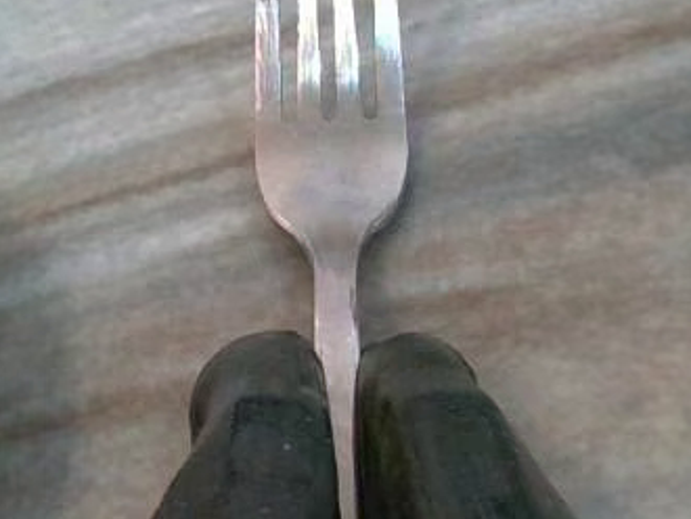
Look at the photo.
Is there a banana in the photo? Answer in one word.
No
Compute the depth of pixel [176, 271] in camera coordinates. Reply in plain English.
Pixel [176, 271] lies at roughly 12.8 centimeters from the camera.
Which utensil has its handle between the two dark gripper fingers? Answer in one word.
Fork
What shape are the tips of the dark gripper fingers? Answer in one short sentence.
The tips of the gripper fingers are rounded.
